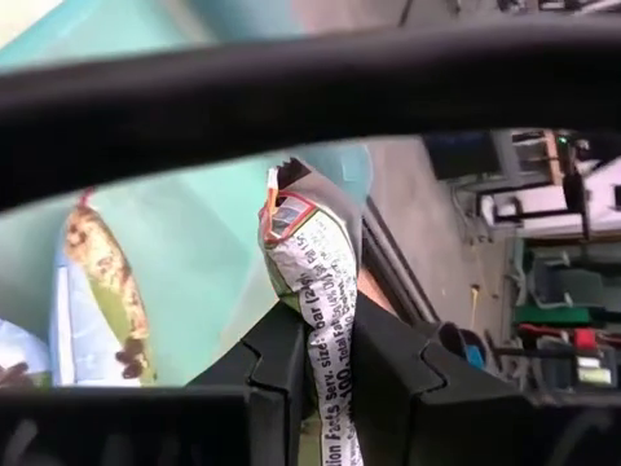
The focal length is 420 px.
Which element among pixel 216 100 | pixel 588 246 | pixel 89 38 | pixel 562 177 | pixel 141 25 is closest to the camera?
pixel 216 100

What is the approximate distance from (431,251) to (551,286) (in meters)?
1.777

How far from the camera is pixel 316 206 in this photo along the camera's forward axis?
87 mm

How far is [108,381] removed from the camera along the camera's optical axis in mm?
151

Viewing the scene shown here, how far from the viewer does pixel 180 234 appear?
23.3 cm

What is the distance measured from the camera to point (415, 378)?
0.208ft

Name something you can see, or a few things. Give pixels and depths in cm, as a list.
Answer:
- bar (316,280): 8.2 cm
- teal bin (194,246): 24.1 cm

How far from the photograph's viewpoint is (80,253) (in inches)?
5.98

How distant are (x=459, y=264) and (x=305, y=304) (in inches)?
163.75

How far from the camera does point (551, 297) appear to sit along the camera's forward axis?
4.302 m

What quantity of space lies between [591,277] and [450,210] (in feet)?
5.157

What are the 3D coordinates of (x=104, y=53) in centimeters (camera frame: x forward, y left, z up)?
(20.3, 10.3, 8.9)

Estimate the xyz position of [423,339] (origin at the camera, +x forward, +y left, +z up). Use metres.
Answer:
(0.076, -0.020, -0.019)

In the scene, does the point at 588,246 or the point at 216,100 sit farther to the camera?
the point at 588,246

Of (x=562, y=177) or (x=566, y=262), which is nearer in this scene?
(x=562, y=177)

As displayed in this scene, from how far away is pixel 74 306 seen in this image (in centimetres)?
14.9

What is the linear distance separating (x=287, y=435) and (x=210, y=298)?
0.193 m

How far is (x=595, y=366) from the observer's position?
3900 mm
